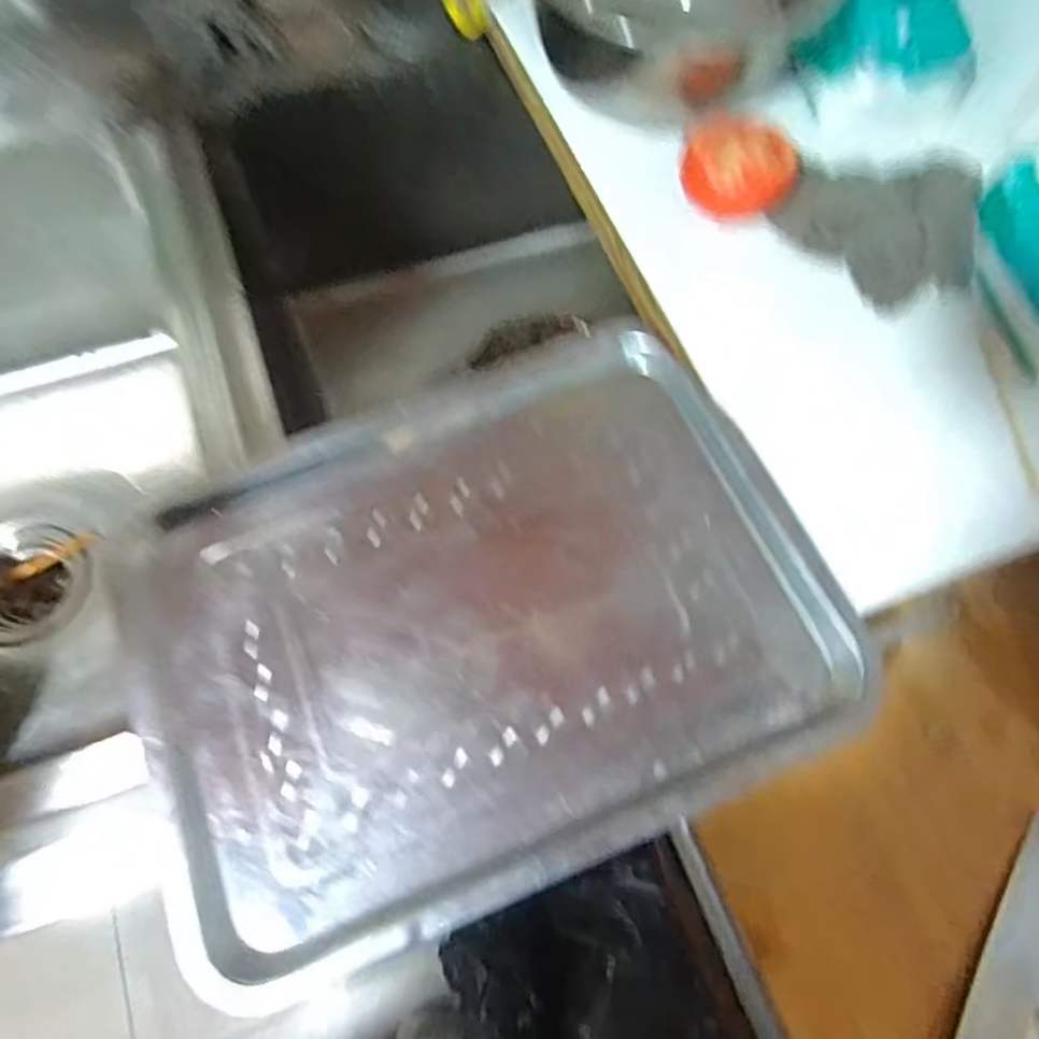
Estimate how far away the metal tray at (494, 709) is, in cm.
36.4
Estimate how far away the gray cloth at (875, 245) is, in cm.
44.1
